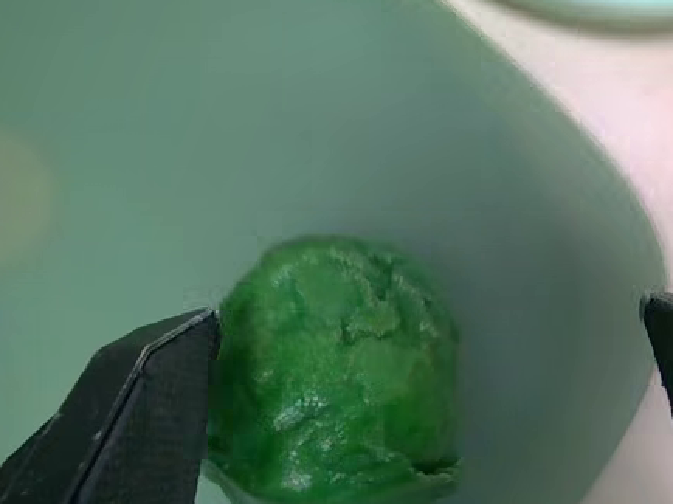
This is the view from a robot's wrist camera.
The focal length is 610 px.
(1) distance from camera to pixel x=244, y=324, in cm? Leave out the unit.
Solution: 10.7
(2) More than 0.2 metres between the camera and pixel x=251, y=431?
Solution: Nope
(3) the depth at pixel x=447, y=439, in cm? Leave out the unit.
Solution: 10.8
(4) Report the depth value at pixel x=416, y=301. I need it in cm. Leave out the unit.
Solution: 11.2
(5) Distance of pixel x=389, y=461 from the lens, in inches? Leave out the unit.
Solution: 3.9
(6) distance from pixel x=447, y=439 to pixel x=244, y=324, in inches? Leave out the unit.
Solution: 1.6
